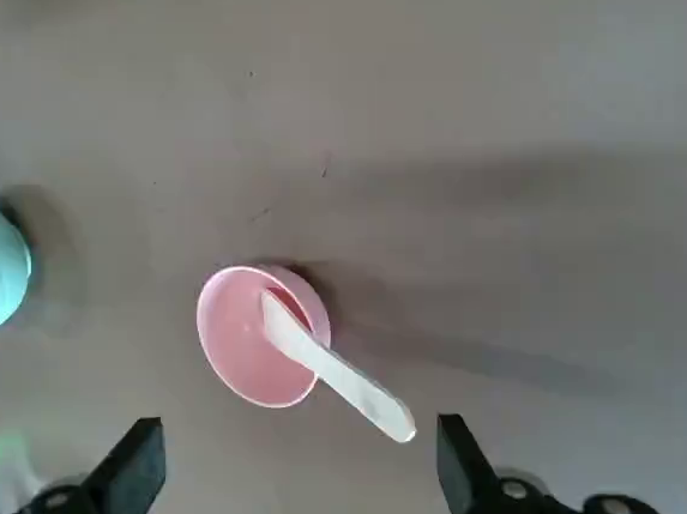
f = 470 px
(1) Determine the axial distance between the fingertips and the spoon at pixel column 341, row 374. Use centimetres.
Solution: 14.7 cm
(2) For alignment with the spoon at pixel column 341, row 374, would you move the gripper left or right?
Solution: right
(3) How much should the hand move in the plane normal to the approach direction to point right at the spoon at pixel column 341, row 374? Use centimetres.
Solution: right by 1.5 cm, then down by 4.1 cm
